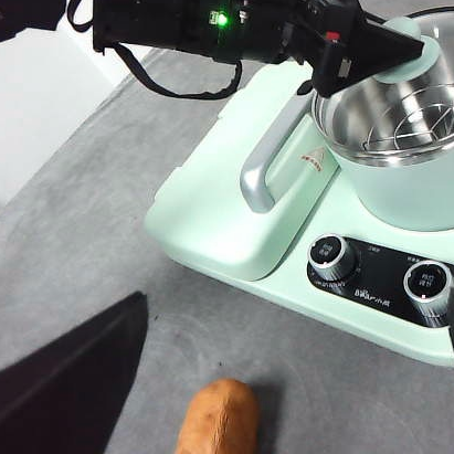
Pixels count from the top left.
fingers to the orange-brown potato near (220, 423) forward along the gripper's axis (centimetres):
17.5
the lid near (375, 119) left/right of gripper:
right
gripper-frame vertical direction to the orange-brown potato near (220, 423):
down
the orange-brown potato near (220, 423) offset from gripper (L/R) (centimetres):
left: 5.7
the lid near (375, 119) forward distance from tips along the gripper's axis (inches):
10.5
